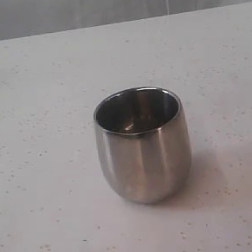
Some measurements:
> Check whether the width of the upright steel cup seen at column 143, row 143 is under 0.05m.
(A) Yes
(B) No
(B) No
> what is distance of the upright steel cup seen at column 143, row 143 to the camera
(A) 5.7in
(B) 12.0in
(B) 12.0in
